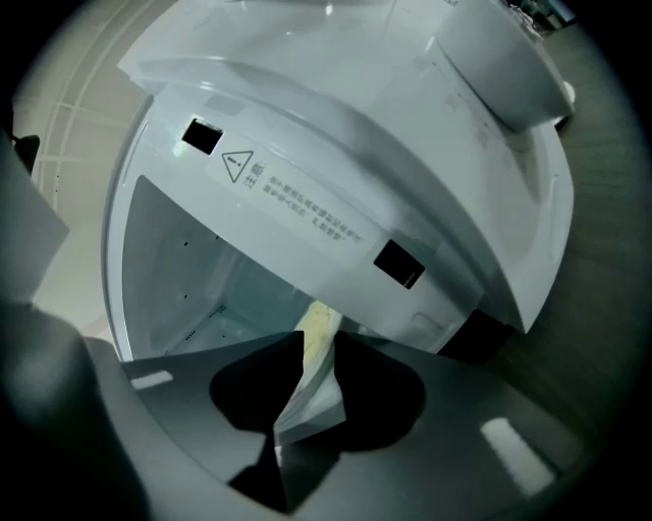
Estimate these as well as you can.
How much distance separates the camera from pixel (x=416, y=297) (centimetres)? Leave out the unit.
6.3
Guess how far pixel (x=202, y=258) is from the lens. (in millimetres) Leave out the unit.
190
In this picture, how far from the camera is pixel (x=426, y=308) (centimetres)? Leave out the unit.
6.5
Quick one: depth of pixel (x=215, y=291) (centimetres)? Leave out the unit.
28.9
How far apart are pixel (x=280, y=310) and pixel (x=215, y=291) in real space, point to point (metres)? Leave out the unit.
0.152
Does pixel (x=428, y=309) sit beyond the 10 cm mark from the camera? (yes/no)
no
